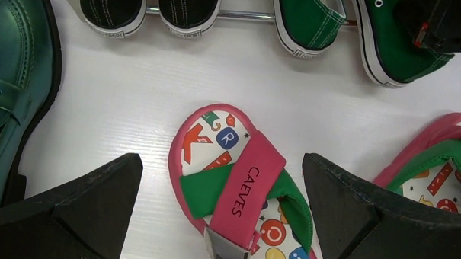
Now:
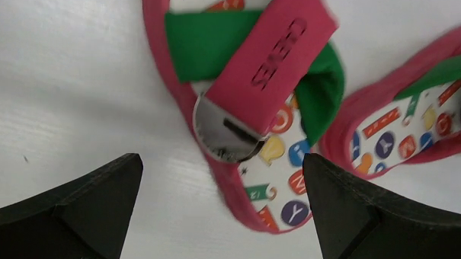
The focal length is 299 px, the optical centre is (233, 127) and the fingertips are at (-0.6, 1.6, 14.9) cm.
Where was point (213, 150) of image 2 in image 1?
out of view
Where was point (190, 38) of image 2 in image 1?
[194, 190]
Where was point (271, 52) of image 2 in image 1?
[240, 191]
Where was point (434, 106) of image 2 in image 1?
[426, 196]
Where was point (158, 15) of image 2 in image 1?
[176, 178]
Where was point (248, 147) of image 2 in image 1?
[240, 258]
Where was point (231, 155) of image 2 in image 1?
out of view
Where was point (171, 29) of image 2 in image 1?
[183, 185]
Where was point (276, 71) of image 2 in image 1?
[245, 203]
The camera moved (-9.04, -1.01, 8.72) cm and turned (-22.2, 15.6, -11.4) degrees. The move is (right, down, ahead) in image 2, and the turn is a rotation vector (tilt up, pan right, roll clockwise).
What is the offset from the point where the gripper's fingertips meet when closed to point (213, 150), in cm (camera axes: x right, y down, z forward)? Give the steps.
Same point in image 1: out of view, so can't triangulate
Depth ≈ 19.6 cm
Right of the camera = (x - centre x) · depth / focal length = (213 - 233) · 19.6 / 299 = -1.3 cm
Down from the camera = (y - centre y) · depth / focal length = (150 - 127) · 19.6 / 299 = 1.5 cm
Offset = (right, down, depth) - fingertips = (-1.3, 1.5, 19.6) - (-0.6, 1.6, 14.9) = (-0.7, -0.1, 4.7) cm
Between the fingers? no
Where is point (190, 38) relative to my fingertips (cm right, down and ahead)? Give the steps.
Same point in image 1: (194, 190)
Lens distortion: small
Corrected for the turn = (194, 190) rotated by (22.2, -15.6, 11.4) degrees = (105, 54)
Disparity in x = 105 - 190 = -85 px
Pixels from centre = 105 - 233 = -128 px
Depth = (focal length · move right - pixels from centre · move ahead) / disparity = (299 · (-9.04) - (-128) · 8.72) / (-85) = (-2702.96 - (-1116.16)) / (-85) = -1586.8 / (-85) = 18.7 cm
Right of the camera = (x - centre x) · depth / focal length = (190 - 233) · 18.7 / 299 = -2.7 cm
Down from the camera = (y - centre y) · depth / focal length = (38 - 127) · 18.7 / 299 = -5.6 cm
Offset = (right, down, depth) - fingertips = (-2.7, -5.6, 18.7) - (-0.6, 1.6, 14.9) = (-2.1, -7.2, 3.8) cm
Between the fingers? no
